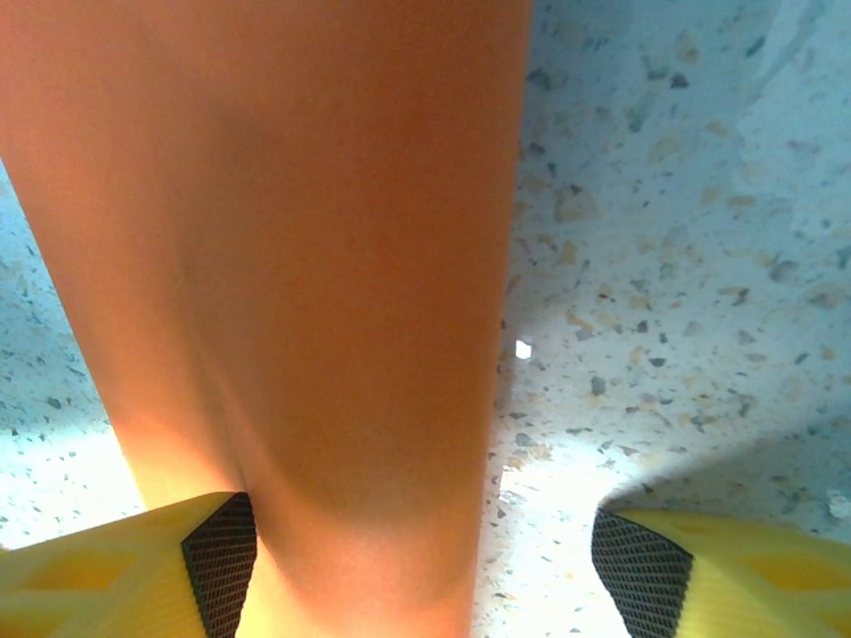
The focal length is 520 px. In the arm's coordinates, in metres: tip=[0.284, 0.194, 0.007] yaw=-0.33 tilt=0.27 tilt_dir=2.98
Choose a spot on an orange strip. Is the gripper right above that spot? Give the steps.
Orange strip: pixel (293, 239)
Spot straight below the gripper: (435, 517)
Offset right in the image ~ -0.019 m
Offset up in the image ~ 0.050 m
Image right, in the arm's axes = (cos(yaw), sin(yaw)) = (cos(-0.33), sin(-0.33)) = (0.946, -0.324)
Image up, in the arm's axes = (-sin(yaw), cos(yaw)) = (0.324, 0.946)
Move = offset right * image right + offset up * image up = -0.019 * (0.946, -0.324) + 0.050 * (0.324, 0.946) = (-0.002, 0.053) m
Goal = tip + move = (0.284, 0.194) + (-0.002, 0.053) = (0.282, 0.247) m
Distance to move = sqrt((-0.002)**2 + 0.053**2) = 0.053 m
Lined up (within 0.02 m)? 0.053 >= 0.02, so no
